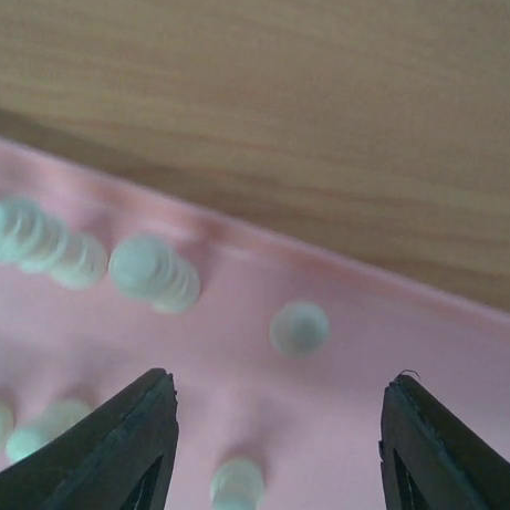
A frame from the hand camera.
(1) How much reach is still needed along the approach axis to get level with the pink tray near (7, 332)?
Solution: Close to 0.040 m.
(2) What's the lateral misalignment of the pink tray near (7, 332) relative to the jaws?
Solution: From here, 0.090 m to the left.
